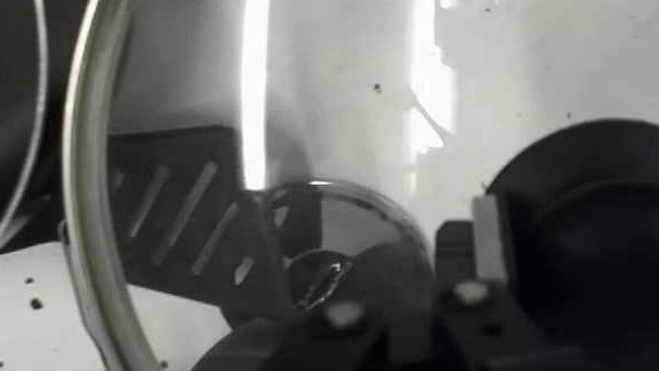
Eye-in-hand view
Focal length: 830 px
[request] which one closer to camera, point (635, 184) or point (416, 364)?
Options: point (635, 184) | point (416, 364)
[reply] point (416, 364)
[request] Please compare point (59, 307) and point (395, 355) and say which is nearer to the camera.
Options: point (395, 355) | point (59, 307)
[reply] point (395, 355)
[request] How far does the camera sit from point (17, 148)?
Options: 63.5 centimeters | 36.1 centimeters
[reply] 36.1 centimeters
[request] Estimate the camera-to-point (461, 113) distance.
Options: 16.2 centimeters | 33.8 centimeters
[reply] 33.8 centimeters
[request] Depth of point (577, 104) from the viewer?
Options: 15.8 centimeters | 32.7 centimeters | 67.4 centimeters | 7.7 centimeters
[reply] 32.7 centimeters
